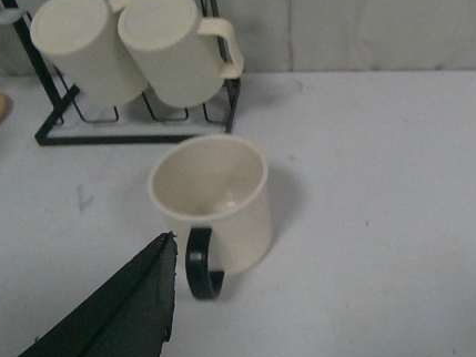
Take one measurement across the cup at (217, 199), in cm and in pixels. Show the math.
Actual span ≈ 12.1 cm
Endpoints: (190, 138), (247, 268)
Span in the image = sqrt((247 - 190)^2 + (268 - 138)^2) = 142 px
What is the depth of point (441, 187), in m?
0.45
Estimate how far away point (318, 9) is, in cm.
52.4
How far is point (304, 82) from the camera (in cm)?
59.3
